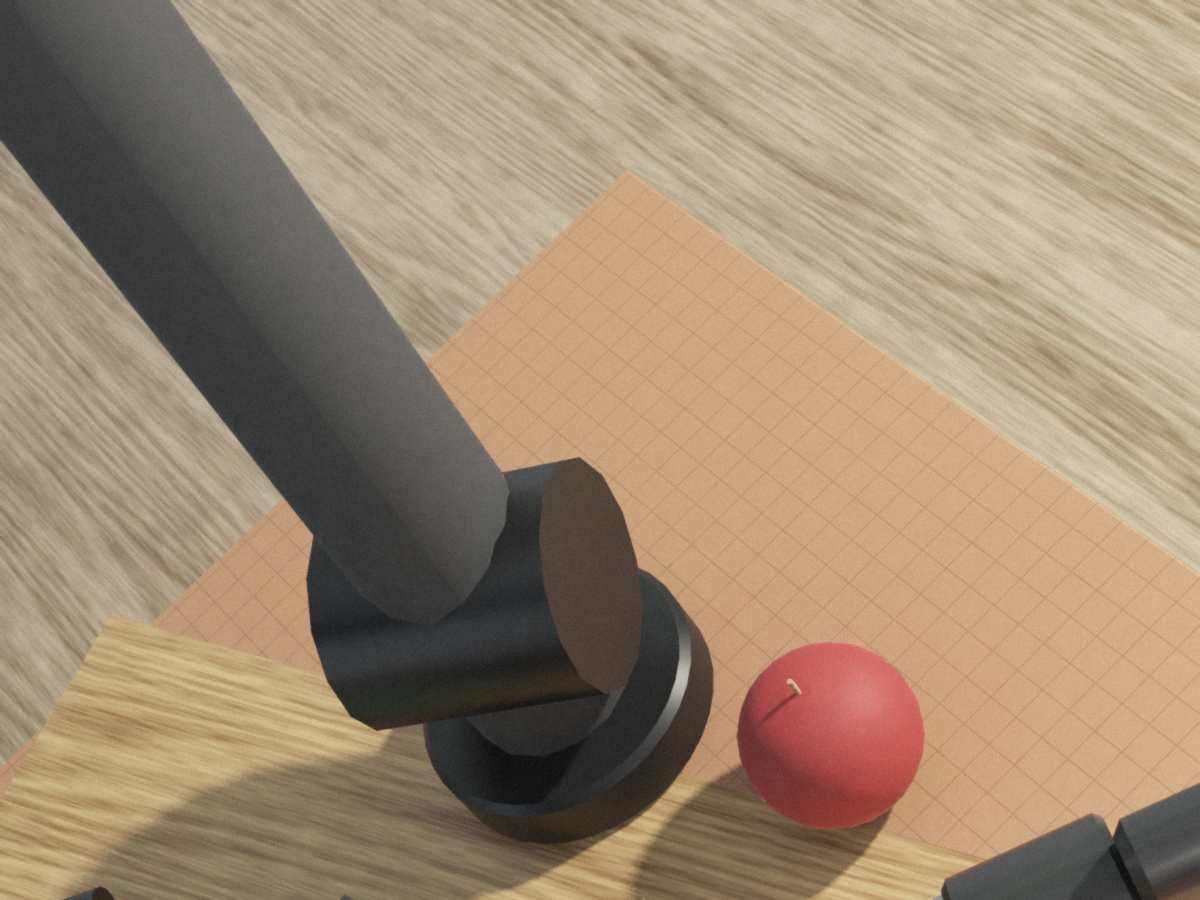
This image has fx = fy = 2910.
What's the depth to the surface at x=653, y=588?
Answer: 1.37 metres
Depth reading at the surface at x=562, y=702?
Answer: 1.32 metres
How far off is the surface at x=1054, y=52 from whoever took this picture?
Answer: 2.36 metres
